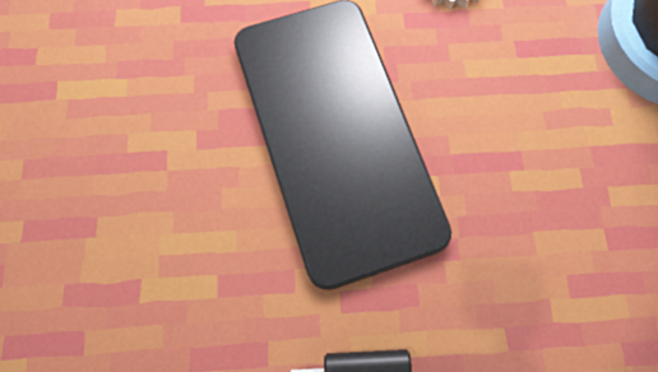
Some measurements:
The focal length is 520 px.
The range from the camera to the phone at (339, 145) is 27.6 cm.
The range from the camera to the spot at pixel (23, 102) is 30.1 cm.
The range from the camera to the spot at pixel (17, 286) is 26.8 cm.
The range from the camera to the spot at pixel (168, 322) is 25.9 cm.
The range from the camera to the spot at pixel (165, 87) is 30.1 cm.
